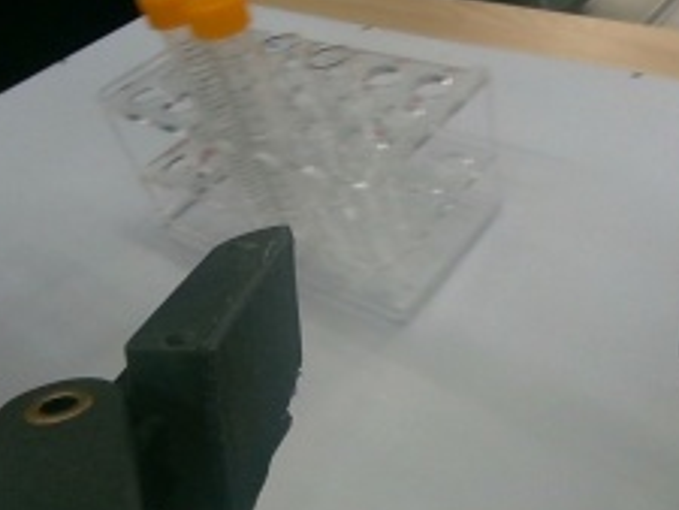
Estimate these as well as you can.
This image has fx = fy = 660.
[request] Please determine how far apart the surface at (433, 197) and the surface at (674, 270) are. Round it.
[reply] 0.10 m
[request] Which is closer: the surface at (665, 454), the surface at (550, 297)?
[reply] the surface at (665, 454)
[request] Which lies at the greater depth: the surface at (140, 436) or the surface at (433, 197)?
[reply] the surface at (433, 197)
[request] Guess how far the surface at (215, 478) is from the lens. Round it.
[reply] 0.07 m
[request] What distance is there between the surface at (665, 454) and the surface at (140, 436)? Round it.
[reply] 0.18 m
